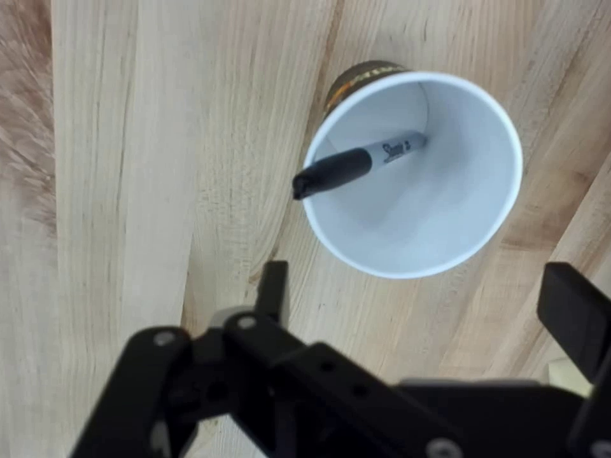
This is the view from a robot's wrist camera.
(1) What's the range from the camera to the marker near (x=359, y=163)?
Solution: The marker near (x=359, y=163) appears at a camera distance of 7.6 inches.
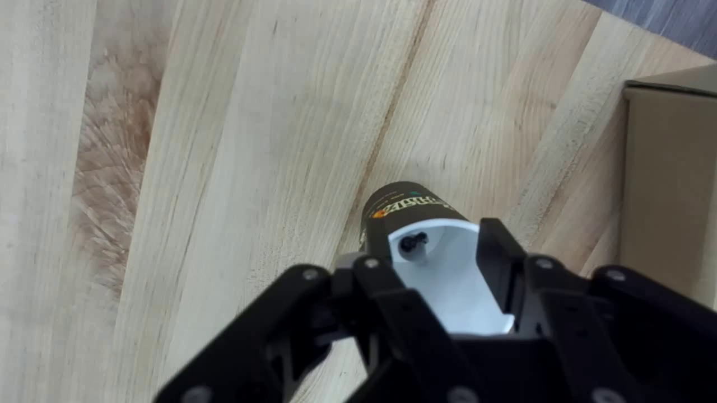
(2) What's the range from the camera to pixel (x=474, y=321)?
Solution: Pixel (x=474, y=321) appears at a camera distance of 9.0 inches.
